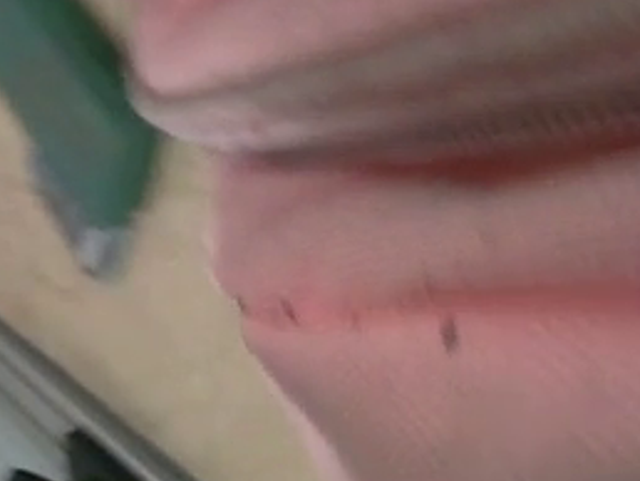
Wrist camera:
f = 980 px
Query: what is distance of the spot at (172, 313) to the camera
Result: 45.0 centimeters
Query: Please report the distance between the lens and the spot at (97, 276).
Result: 48.2 centimeters
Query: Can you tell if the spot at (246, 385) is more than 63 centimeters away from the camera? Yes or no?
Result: no
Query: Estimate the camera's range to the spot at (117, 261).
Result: 47.7 centimeters
